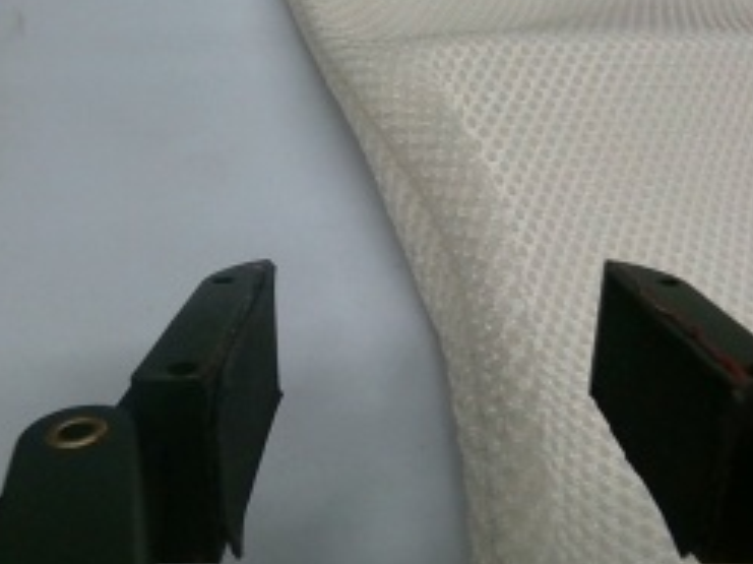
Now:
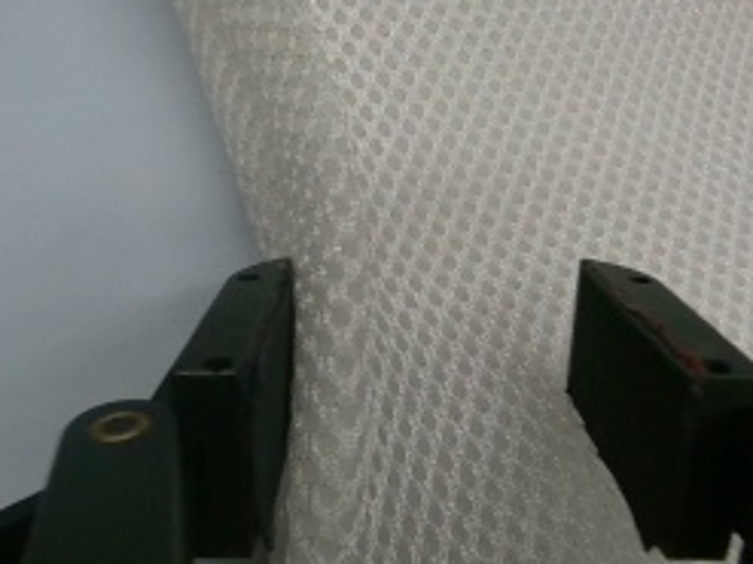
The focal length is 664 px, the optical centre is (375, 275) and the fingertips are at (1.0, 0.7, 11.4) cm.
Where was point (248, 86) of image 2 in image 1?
[418, 188]
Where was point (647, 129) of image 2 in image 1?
[726, 244]
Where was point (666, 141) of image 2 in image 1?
[741, 253]
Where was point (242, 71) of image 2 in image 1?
[412, 177]
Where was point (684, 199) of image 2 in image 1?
out of view
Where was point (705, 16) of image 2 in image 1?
out of view
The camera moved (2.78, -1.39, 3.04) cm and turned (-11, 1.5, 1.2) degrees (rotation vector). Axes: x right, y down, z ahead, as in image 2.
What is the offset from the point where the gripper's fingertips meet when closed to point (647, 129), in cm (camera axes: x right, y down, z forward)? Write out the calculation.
Match in image 1: (726, 244)
Lens distortion: small
With the camera's turn undone = (726, 244) rotated by (11, -1.5, -1.2) degrees = (712, 107)
Shift in x = 712 - 647 = 65 px
Pixels from centre = 712 - 375 = 337 px
Depth = (focal length * move right - pixels from centre * move ahead) / shift = (664 * 2.78 - 337 * 3.04) / 65 = (1845.92 - 1024.48) / 65 = 821.44 / 65 = 12.6 cm
Right of the camera = (x - centre x) * depth / focal length = (647 - 375) * 12.6 / 664 = 5.2 cm
Down from the camera = (y - centre y) * depth / focal length = (129 - 275) * 12.6 / 664 = -2.8 cm
From the fingertips = (right, down, depth) - fingertips = (5.2, -2.8, 12.6) - (1.0, 0.7, 11.4) = (4.2, -3.5, 1.2) cm
Between the fingers? no
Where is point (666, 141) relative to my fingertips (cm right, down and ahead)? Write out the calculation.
Match in image 1: (741, 253)
Lens distortion: small
With the camera's turn undone = (741, 253) rotated by (11, -1.5, -1.2) degrees = (726, 117)
Shift in x = 726 - 666 = 60 px
Pixels from centre = 726 - 375 = 351 px
Depth = (focal length * move right - pixels from centre * move ahead) / shift = (664 * 2.78 - 351 * 3.04) / 60 = (1845.92 - 1067.04) / 60 = 778.88 / 60 = 13.0 cm
Right of the camera = (x - centre x) * depth / focal length = (666 - 375) * 13.0 / 664 = 5.7 cm
Down from the camera = (y - centre y) * depth / focal length = (141 - 275) * 13.0 / 664 = -2.6 cm
From the fingertips = (right, down, depth) - fingertips = (5.7, -2.6, 13.0) - (1.0, 0.7, 11.4) = (4.7, -3.3, 1.6) cm
Between the fingers? no
